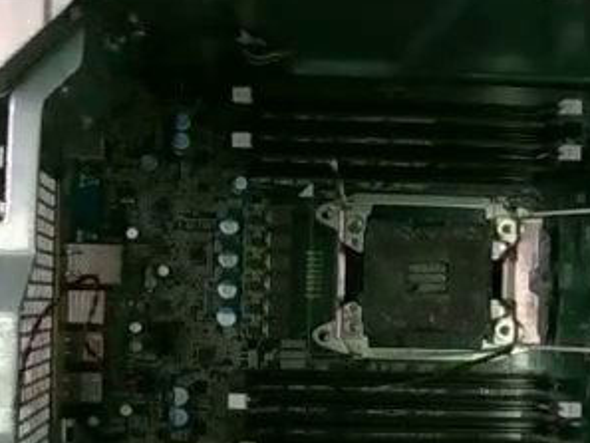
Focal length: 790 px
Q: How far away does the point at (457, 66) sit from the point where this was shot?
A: The camera is 363 millimetres from the point at (457, 66).
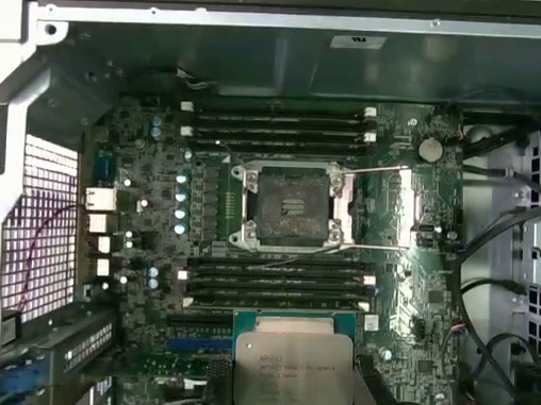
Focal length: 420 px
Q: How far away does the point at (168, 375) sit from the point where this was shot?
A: The camera is 280 millimetres from the point at (168, 375).
